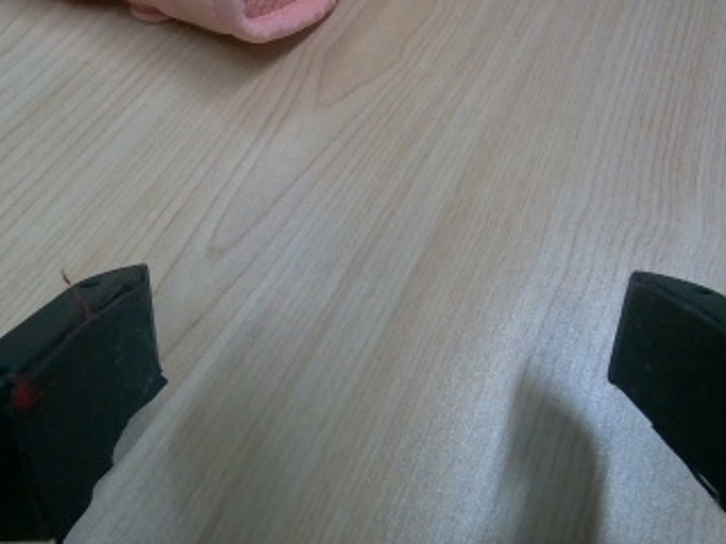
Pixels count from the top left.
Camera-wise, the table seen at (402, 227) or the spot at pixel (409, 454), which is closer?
the spot at pixel (409, 454)
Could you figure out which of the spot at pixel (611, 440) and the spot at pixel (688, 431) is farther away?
the spot at pixel (611, 440)
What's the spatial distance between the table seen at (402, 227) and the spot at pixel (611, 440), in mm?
67 mm
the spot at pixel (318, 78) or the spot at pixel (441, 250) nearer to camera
the spot at pixel (441, 250)
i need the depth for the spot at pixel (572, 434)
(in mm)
104 mm
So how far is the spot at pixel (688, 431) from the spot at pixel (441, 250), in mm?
65 mm
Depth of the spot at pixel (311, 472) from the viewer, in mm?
98 mm
